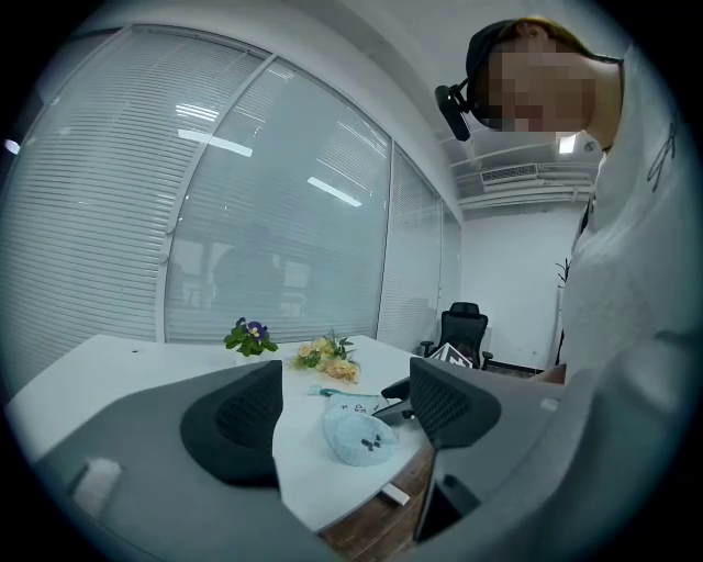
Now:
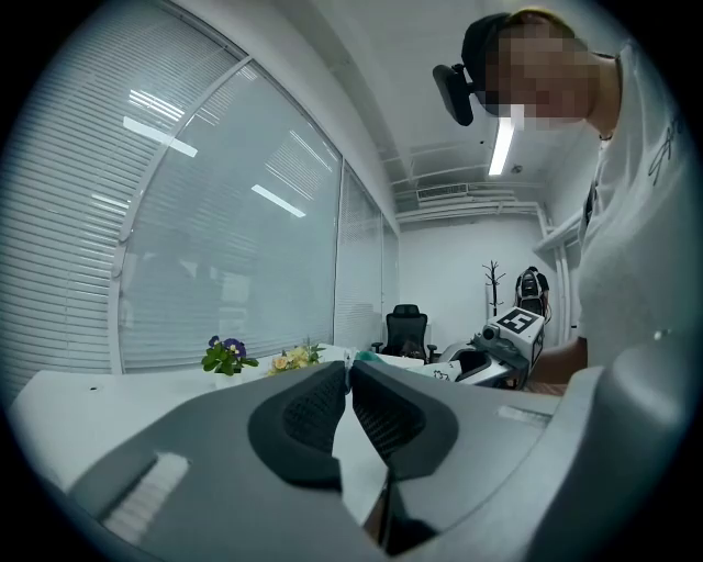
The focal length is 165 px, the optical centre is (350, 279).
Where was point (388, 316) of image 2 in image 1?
[444, 314]
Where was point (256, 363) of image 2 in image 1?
[275, 348]
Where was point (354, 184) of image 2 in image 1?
[407, 168]
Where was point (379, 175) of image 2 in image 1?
[436, 157]
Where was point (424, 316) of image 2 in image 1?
[484, 318]
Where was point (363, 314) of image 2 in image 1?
[416, 309]
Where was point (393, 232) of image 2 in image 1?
[456, 220]
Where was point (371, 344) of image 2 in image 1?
[421, 342]
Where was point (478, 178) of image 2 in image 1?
[548, 157]
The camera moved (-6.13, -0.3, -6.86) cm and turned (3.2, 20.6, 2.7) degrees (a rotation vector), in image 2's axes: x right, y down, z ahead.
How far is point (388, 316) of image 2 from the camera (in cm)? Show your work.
Match in image 1: (444, 314)
Lens distortion: too large to triangulate
Depth by eye: about 206.9 cm
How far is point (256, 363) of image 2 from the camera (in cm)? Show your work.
Match in image 1: (275, 348)
Lens distortion: too large to triangulate
Depth by eye: about 35.3 cm
